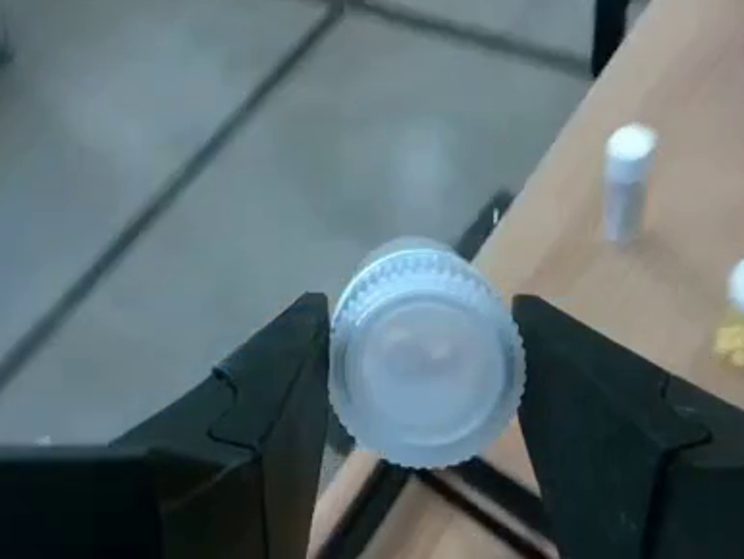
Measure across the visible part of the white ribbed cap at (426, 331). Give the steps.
True size ≈ 3.6 cm
Edge pixels: (426, 245), (426, 465)
Apparent size = 465 − 245 = 220 px
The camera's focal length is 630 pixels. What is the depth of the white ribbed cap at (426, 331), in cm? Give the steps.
Distance from the camera = focal length × true size / apparent size = 630 × 3.6 / 220 = 10.3 cm
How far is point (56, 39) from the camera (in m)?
2.575
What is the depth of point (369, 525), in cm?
41.2
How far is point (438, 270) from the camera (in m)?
0.102
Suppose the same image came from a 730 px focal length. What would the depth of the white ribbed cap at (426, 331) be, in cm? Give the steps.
Distance from the camera = focal length × true size / apparent size = 730 × 3.6 / 220 = 11.9 cm
